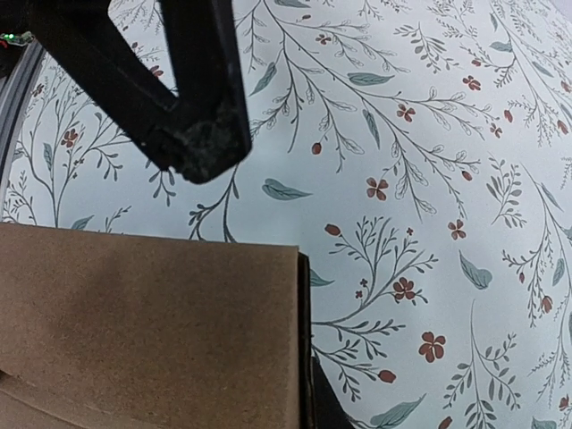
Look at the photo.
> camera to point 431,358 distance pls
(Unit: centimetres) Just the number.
13.7
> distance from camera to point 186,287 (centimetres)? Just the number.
6.6
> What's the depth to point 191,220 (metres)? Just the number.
0.161
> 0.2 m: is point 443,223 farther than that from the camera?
nope
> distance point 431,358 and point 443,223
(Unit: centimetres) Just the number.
7.6
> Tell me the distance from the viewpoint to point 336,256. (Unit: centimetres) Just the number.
15.5
